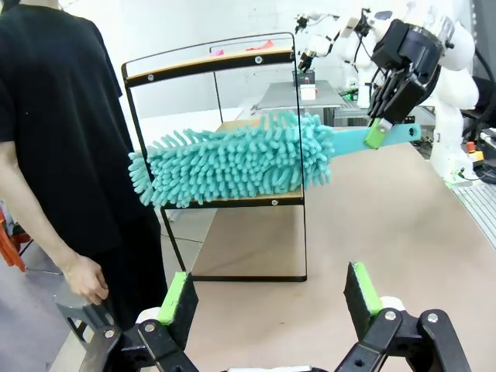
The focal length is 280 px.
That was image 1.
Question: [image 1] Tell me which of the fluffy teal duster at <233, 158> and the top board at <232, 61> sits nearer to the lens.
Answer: The top board

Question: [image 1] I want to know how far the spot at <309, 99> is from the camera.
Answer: ~191.8 cm

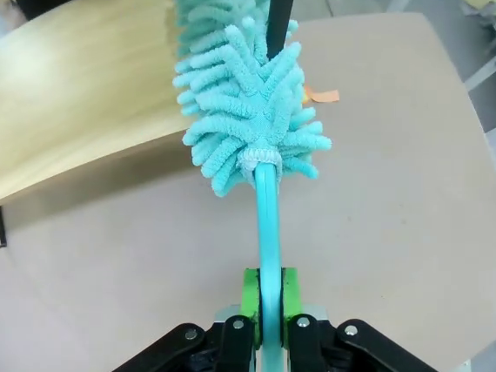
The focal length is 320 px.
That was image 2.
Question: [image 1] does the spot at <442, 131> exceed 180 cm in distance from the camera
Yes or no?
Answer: No

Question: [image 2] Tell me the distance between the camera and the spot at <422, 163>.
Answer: ~41.1 cm

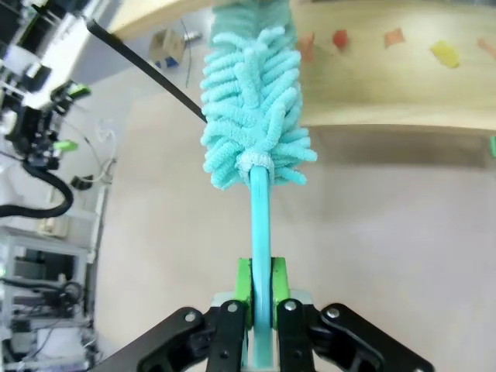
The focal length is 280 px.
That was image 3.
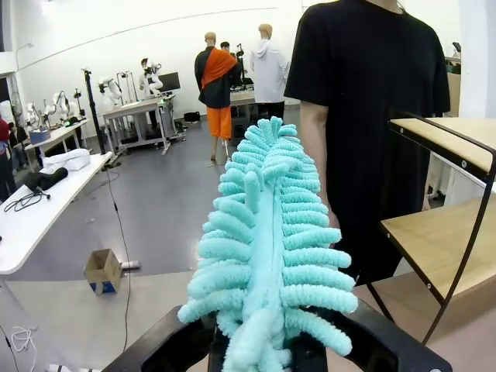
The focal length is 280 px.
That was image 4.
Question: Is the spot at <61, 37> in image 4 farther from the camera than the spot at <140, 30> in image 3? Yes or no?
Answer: Yes

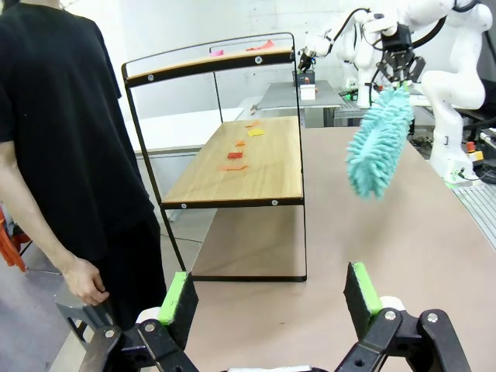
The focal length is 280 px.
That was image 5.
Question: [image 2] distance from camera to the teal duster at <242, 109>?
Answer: ~14.0 cm

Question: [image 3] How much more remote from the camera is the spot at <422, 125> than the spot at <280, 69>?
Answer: ~8.5 cm

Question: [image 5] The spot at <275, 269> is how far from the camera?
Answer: ~46.8 cm

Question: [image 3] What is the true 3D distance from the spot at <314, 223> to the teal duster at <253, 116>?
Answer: ~30.5 cm

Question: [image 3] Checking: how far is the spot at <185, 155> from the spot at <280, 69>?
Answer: ~43.0 cm

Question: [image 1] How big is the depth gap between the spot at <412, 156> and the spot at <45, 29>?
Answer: ~37.8 cm

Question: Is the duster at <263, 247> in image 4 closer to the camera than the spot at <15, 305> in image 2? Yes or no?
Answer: Yes

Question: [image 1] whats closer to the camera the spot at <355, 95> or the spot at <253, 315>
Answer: The spot at <253, 315>

